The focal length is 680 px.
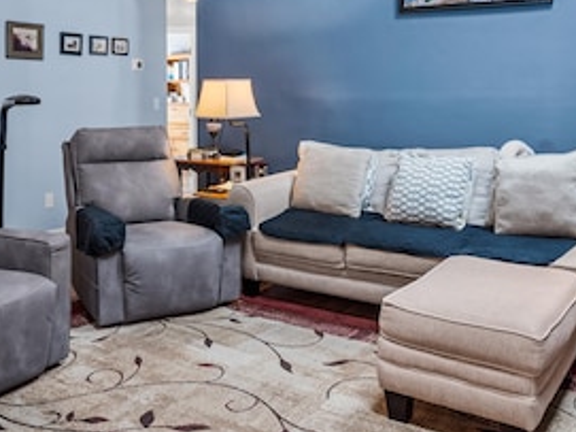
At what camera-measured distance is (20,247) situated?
9.64 ft

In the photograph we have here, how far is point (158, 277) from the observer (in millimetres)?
3560

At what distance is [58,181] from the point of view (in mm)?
5526

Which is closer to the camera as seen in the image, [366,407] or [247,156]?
[366,407]

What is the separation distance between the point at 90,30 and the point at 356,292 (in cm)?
337

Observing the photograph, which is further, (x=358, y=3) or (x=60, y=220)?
(x=60, y=220)

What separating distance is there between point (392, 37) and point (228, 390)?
9.12 ft

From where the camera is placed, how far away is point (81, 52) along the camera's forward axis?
553cm

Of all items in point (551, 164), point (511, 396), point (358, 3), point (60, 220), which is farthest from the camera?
point (60, 220)

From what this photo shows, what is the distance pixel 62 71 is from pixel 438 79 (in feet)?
9.79

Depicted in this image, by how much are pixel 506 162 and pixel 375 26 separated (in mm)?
1469

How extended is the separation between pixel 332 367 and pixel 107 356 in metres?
1.02

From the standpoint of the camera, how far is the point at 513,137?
4.37 meters

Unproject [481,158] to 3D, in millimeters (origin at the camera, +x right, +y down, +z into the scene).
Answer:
(1092, -345, 4050)

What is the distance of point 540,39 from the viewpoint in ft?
13.8

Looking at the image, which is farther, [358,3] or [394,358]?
[358,3]

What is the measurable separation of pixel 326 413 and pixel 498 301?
0.76 metres

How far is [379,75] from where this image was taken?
4734mm

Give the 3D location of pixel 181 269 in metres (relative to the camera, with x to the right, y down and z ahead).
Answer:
(-0.57, 0.27, 3.62)

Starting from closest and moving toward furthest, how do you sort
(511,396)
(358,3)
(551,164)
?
(511,396)
(551,164)
(358,3)

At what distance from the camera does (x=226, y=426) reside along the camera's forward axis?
259cm

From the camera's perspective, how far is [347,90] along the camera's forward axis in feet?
16.0

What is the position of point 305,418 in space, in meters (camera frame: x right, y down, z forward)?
(0.05, 0.74, 2.68)
